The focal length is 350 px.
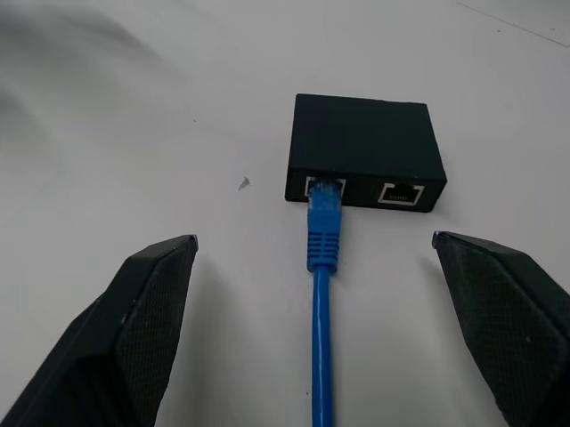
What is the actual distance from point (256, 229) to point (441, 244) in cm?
5.7

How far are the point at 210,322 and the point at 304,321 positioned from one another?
1.05 inches

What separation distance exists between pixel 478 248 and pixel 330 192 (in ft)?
0.157

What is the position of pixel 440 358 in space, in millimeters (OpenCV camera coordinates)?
(43, 39, 95)

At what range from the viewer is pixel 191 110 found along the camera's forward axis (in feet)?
0.503

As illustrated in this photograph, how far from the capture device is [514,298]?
0.217 feet

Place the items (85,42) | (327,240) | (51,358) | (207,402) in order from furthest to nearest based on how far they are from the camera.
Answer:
(85,42)
(327,240)
(207,402)
(51,358)

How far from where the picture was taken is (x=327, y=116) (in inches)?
5.08

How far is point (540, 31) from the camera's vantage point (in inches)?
8.41

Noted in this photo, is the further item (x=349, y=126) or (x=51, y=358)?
(x=349, y=126)

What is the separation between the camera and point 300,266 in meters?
0.112

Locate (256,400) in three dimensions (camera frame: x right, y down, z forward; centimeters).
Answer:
(-0.6, 4.7, 8.7)

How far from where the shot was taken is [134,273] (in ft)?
0.232

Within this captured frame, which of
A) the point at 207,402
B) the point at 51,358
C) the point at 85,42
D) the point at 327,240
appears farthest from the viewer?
the point at 85,42

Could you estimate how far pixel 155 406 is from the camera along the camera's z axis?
0.071 metres

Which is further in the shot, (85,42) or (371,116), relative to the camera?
(85,42)

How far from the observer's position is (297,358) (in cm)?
9.4

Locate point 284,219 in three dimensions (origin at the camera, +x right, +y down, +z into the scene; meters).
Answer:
(0.001, 0.002, 0.123)

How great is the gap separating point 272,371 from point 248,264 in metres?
0.033

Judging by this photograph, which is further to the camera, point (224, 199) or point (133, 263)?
point (224, 199)

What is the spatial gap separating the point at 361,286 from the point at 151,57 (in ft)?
0.499

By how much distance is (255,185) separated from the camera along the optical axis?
13.1cm

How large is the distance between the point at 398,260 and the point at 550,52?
18.0 cm
